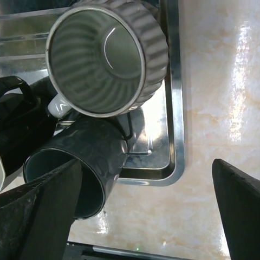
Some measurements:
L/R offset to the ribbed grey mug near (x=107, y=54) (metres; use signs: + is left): 0.044
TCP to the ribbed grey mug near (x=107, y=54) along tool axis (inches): 5.8
